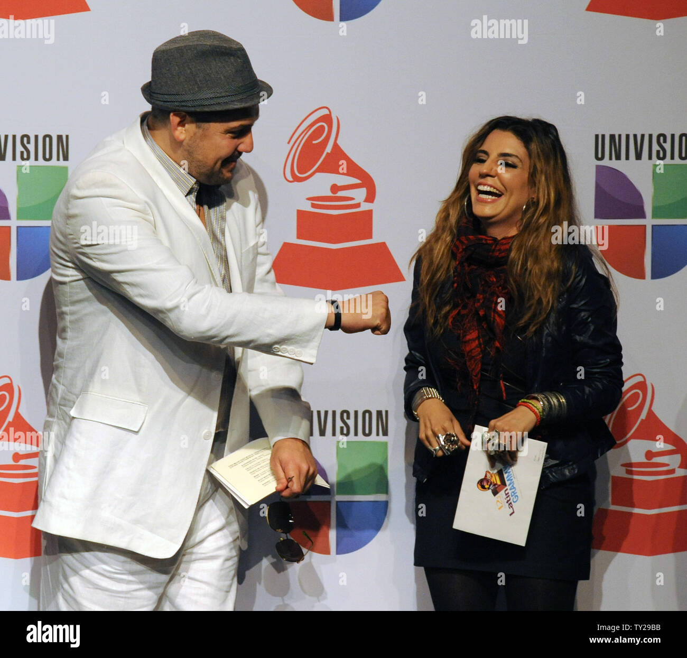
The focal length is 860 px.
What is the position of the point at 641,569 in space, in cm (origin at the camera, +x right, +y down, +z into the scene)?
(115, 93, 334)

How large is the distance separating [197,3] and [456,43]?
36.6 inches

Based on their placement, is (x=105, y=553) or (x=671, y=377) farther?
(x=671, y=377)

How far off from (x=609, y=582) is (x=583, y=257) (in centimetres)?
143

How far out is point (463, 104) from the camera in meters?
3.13

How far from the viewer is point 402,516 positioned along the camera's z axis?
130 inches

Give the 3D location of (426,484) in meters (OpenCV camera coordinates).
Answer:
(0.27, 0.50, 2.78)

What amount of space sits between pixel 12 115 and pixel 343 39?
3.93ft

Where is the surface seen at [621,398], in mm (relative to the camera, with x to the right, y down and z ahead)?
(927, 233, 2881)

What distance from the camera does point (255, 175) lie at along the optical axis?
3.14 metres

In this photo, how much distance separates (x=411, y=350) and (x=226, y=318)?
31.6 inches

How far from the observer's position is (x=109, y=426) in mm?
2391

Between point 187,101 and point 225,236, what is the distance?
444 mm

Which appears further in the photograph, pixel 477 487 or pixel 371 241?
pixel 371 241

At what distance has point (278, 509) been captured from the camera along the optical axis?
2.77 metres

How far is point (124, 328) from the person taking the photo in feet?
7.94

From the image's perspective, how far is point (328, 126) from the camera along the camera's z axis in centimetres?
312

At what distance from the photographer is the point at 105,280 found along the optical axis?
2.36 meters

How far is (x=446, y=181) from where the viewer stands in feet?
10.4

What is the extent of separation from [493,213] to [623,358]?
962 mm

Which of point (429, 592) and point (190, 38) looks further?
point (429, 592)
